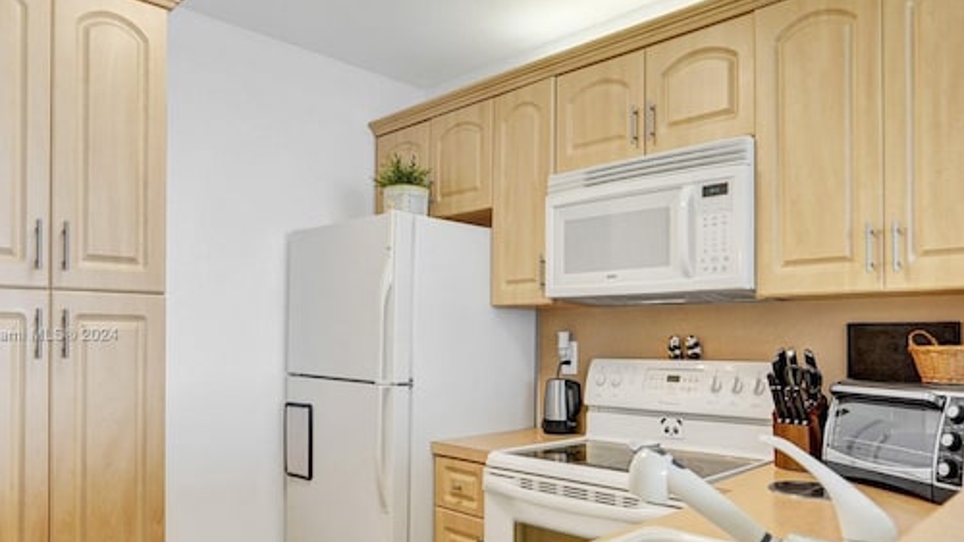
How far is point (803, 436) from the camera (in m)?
1.966
